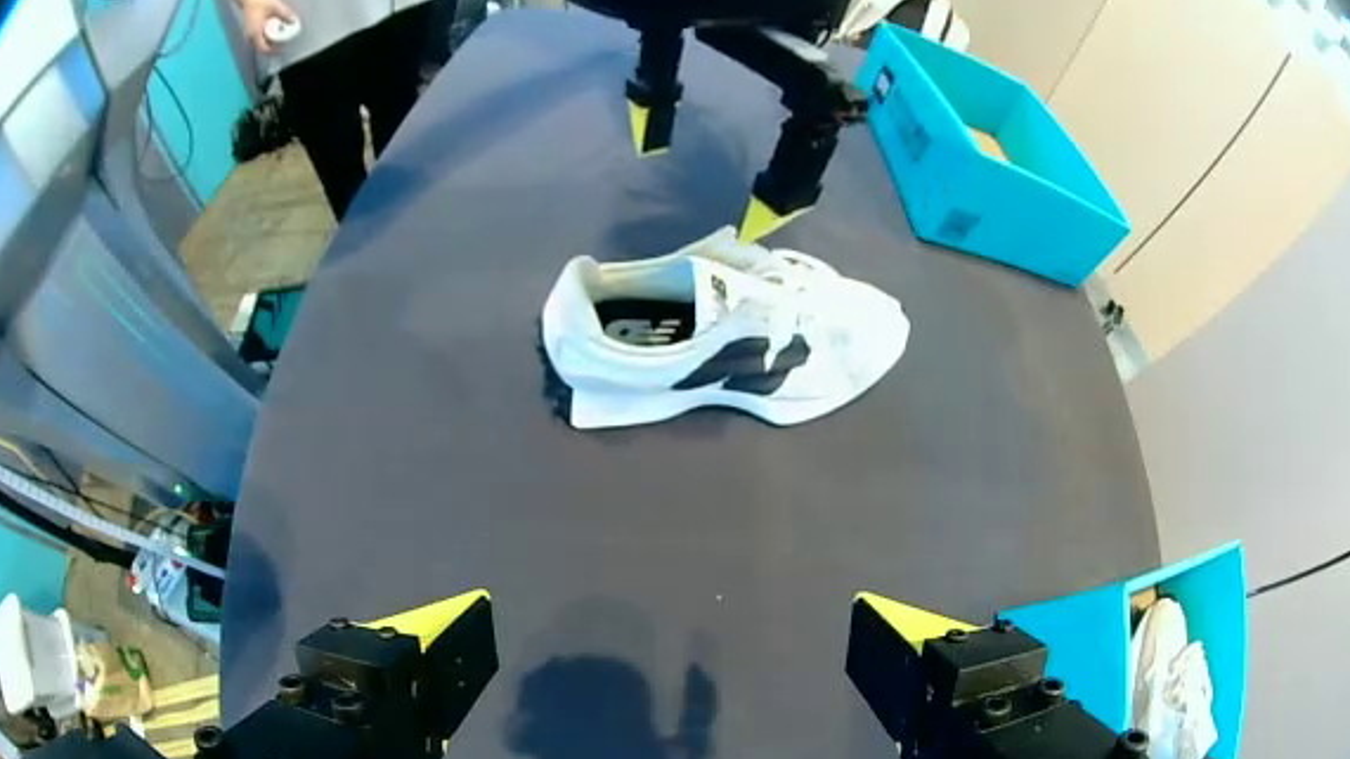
Question: For a two-finger grasp, how wide is the shoe?
Answer: 12.9 cm.

